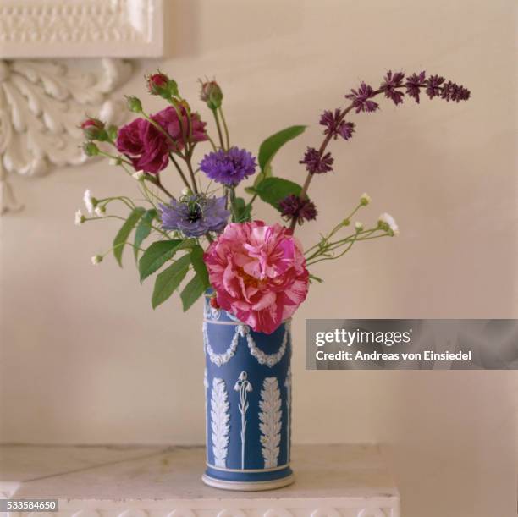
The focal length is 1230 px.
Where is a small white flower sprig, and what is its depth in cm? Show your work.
Location: (101, 214)
Edge pixels: (77, 210), (168, 238)
Apparent size = √((168 - 77)² + (238 - 210)²) = 95 px
True size ≈ 8.1 cm
Depth = focal length · true size / apparent size = 1230 · 8.1 / 95 = 104.9 cm
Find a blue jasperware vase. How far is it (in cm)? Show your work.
Location: (246, 404)
Edge pixels: (233, 316), (253, 488)
Apparent size = √((253 - 233)² + (488 - 316)²) = 173 px
True size ≈ 14.6 cm
Depth = focal length · true size / apparent size = 1230 · 14.6 / 173 = 103.8 cm
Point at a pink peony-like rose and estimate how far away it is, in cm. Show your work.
Location: (257, 273)
Edge pixels: (231, 222), (282, 321)
Apparent size = √((282 - 231)² + (321 - 222)²) = 111 px
True size ≈ 8.7 cm
Depth = focal length · true size / apparent size = 1230 · 8.7 / 111 = 96.4 cm
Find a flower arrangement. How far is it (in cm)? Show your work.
Location: (224, 213)
Edge pixels: (79, 223), (468, 95)
Apparent size = √((468 - 79)² + (223 - 95)²) = 410 px
True size ≈ 34.2 cm
Depth = focal length · true size / apparent size = 1230 · 34.2 / 410 = 102.6 cm
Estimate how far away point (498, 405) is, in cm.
117.9
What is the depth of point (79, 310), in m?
1.207
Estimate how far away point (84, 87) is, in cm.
119.0
